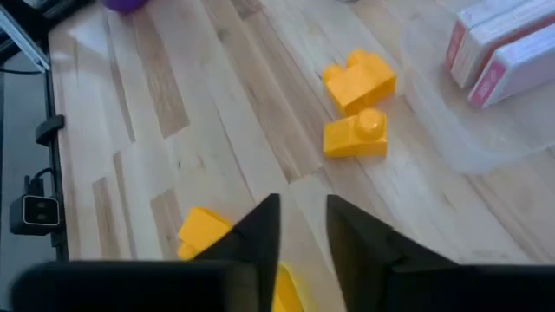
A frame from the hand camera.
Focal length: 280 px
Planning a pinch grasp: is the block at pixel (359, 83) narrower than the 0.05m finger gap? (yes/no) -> no
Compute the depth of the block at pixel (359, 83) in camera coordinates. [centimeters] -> about 29.8cm
